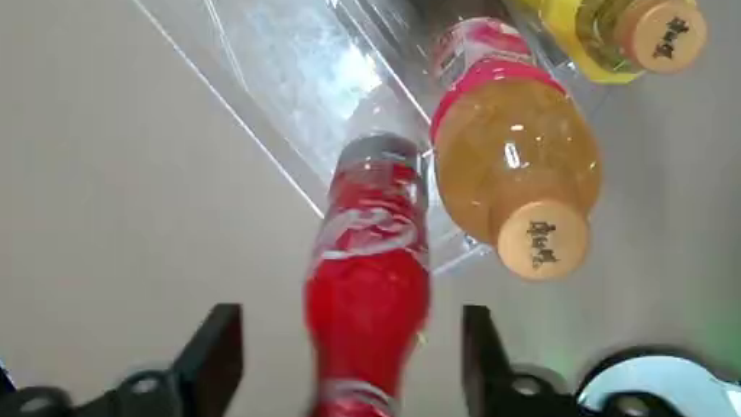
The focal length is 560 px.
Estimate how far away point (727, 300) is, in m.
0.524
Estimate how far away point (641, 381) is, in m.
0.523
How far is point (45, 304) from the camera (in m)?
0.579
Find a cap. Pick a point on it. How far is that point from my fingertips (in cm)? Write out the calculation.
Where the fingertips would meet: at (354, 328), depth ≈ 15.6 cm
Cap: at (660, 29), depth ≈ 21.9 cm
Ahead = object depth - fingertip depth = 21.9 - 15.6 = 6.3 cm
Right of the fingertips ≈ 11.7 cm
Down from the fingertips ≈ -9.6 cm
Straight-line distance = √(ahead² + right² + down²) = √(6.3² + 11.7² + (-9.6)²) = 16.4 cm
